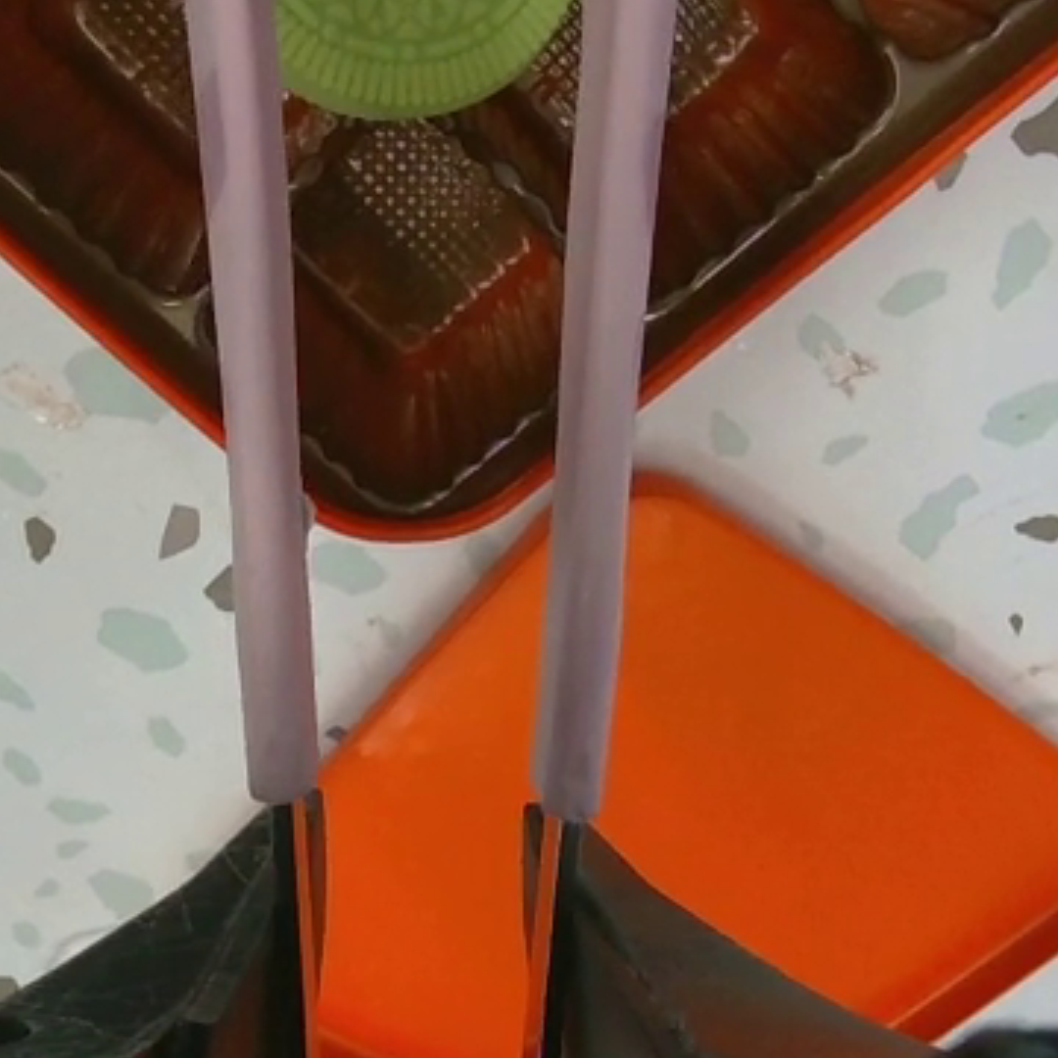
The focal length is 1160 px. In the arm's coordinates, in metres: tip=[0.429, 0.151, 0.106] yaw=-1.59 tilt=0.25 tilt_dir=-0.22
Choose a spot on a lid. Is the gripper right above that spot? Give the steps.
Lid: at (818, 786)
Spot straight below the gripper: (405, 482)
Gap right in the picture ≈ 0.096 m
Gap up in the picture ≈ -0.079 m
Picture right, in the arm's axes = (cos(yaw), sin(yaw)) = (cos(-1.59), sin(-1.59)) = (-0.019, -1.000)
Picture up, in the arm's axes = (-sin(yaw), cos(yaw)) = (1.000, -0.019)
Move = gap right * picture right + gap up * picture up = 0.096 * (-0.019, -1.000) + (-0.079) * (1.000, -0.019) = (-0.081, -0.094) m
Goal = tip + move = (0.429, 0.151) + (-0.081, -0.094) = (0.348, 0.057) m
Distance to move = sqrt((-0.081)^2 + (-0.094)^2) = 0.124 m
Lined up (within 0.02 m)? 0.124 >= 0.02, so no
